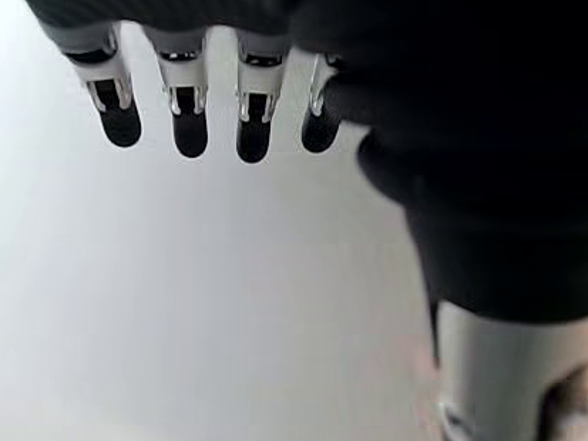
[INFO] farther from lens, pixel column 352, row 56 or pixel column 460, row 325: Pixel column 460, row 325.
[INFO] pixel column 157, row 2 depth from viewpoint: 71 mm.
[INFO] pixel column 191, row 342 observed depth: 635 mm.
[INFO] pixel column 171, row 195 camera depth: 735 mm.
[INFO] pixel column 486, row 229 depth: 80 mm.
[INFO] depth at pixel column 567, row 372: 129 mm.
